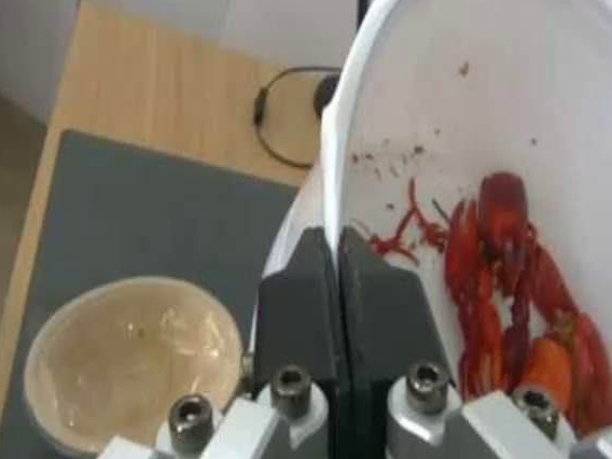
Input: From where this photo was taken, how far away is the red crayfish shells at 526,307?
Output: 22 centimetres
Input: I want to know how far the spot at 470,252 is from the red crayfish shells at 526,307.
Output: 3 centimetres
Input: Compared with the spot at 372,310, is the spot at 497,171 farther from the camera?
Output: yes
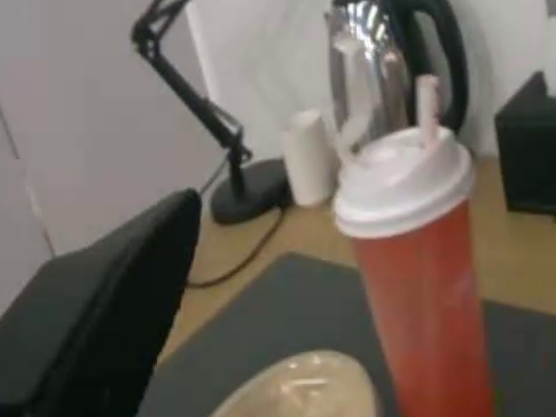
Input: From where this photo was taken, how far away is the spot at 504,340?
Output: 49 centimetres
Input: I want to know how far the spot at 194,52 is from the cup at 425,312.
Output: 106 centimetres
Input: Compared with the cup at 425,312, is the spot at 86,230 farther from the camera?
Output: yes
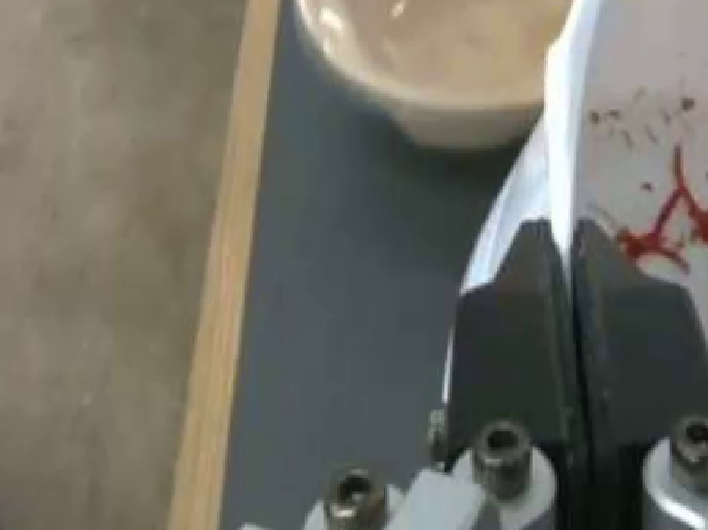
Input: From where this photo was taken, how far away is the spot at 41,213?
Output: 135 centimetres
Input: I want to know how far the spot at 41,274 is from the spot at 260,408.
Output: 102 centimetres
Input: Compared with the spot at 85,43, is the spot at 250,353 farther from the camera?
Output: no
